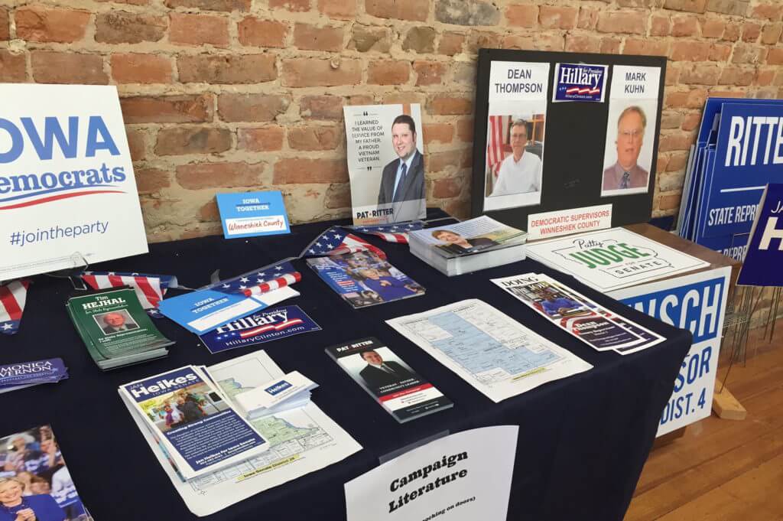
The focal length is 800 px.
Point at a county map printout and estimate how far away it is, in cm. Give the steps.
Position in the image: (284, 436)
Opposite edges: (175, 488), (321, 411)
Size in pixels = sqrt((321 - 175)**2 + (488 - 411)**2) = 165 px
Actual size ~ 21.6 cm
Depth = focal length * actual size / size in pixels = 800 * 21.6 / 165 = 104.7 cm
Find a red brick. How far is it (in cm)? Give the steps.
Position in the image: (227, 68)
Opposite edges: (178, 68), (276, 68)
Size in pixels = 276 - 178 = 98 px
Actual size ~ 19.6 cm
Depth = focal length * actual size / size in pixels = 800 * 19.6 / 98 = 160.0 cm
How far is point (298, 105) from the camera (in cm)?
170.0
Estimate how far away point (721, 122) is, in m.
2.289
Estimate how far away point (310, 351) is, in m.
1.248
